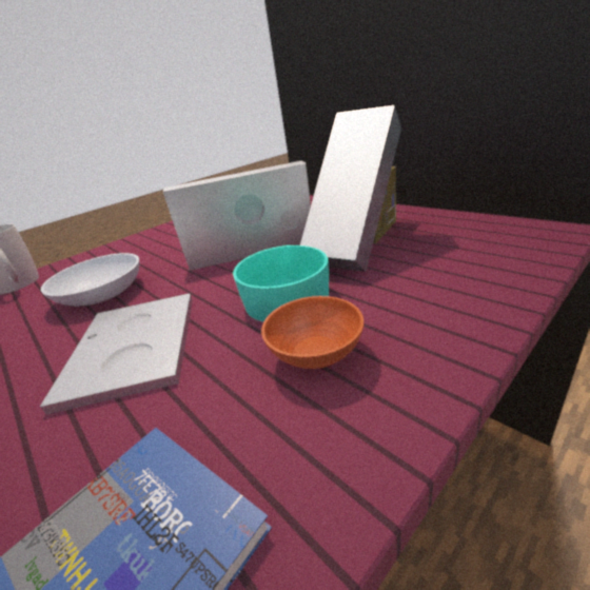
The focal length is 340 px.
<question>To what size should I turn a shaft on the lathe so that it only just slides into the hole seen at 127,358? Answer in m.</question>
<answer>approx. 0.050 m</answer>
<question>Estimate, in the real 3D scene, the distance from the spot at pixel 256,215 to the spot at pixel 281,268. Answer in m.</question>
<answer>approx. 0.136 m</answer>
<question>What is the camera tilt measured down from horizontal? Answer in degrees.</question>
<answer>approx. 30 degrees</answer>
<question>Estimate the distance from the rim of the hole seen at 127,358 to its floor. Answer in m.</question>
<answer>approx. 0.003 m</answer>
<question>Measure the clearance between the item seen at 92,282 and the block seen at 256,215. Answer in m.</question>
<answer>approx. 0.066 m</answer>
